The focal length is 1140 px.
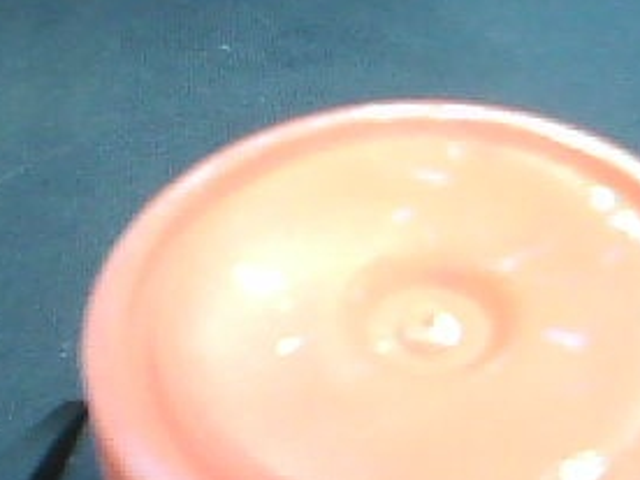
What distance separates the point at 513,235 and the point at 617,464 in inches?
0.91

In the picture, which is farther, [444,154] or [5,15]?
[5,15]

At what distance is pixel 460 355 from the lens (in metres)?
0.09

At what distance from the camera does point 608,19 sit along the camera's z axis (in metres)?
0.80

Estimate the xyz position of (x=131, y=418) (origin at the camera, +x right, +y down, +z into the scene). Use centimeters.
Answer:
(-1.3, 1.3, 8.5)

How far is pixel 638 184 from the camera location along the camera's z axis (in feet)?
0.32

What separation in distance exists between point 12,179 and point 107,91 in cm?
9.5

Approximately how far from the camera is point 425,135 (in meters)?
0.10

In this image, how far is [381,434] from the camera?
81 millimetres

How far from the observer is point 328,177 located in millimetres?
100

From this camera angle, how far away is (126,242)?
97 millimetres

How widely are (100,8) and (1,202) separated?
201 mm

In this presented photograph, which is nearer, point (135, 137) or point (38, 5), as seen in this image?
point (135, 137)

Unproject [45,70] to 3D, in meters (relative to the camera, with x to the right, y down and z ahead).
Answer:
(-0.173, -0.108, 0.736)

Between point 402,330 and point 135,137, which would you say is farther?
point 135,137

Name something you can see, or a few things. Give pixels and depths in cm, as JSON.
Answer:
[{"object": "fat orange cylinder", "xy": [425, 337], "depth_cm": 8.7}]

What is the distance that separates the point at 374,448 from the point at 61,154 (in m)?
0.62

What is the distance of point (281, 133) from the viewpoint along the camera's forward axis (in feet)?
0.34
